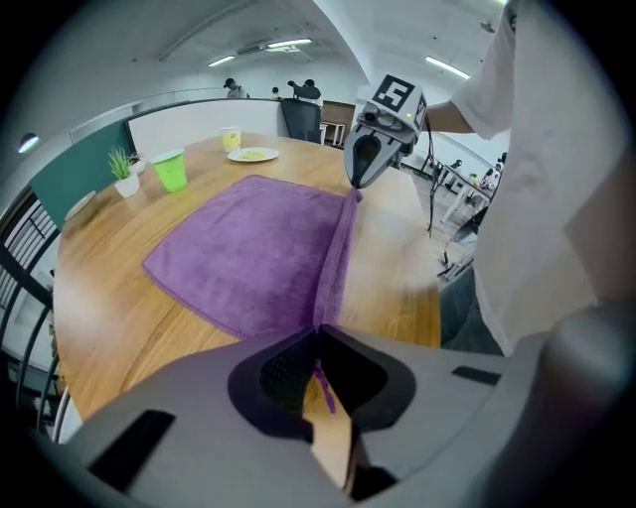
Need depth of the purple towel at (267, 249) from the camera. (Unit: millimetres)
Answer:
178
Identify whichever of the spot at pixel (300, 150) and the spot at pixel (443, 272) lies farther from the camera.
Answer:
spot at pixel (443, 272)
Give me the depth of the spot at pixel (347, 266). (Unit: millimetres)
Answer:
181
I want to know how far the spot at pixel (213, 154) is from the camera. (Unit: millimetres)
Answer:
398
